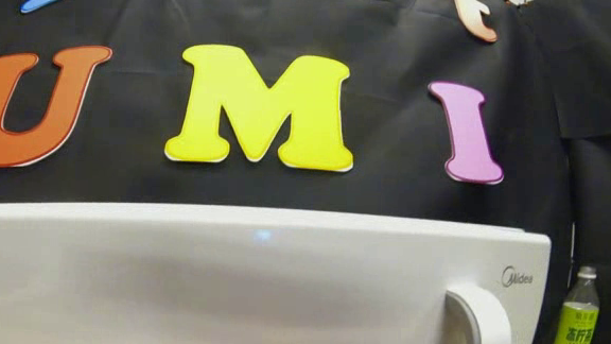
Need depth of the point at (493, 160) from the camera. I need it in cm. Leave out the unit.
76.2

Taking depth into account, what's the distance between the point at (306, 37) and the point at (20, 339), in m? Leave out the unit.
0.762

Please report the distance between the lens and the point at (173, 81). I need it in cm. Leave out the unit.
60.3

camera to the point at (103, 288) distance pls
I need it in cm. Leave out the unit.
10.6

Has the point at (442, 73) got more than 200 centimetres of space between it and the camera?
No.

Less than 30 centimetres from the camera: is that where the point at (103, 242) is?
Yes.

